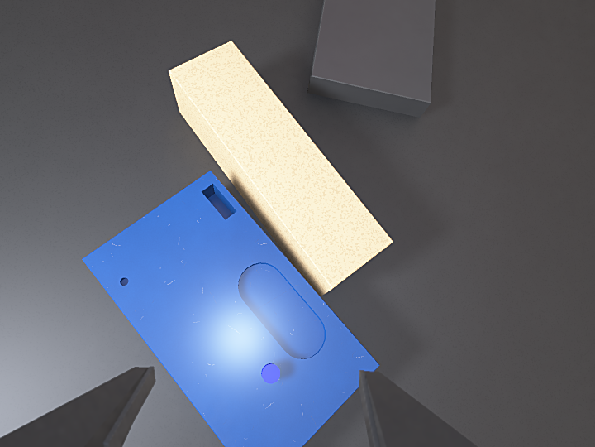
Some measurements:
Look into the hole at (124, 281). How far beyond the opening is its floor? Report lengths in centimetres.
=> 0.4
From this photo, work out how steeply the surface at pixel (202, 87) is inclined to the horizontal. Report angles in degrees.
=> 0
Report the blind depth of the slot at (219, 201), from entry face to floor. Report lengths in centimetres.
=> 2.2
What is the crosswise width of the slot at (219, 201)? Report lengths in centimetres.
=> 1.2
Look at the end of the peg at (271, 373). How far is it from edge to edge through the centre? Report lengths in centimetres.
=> 1.3
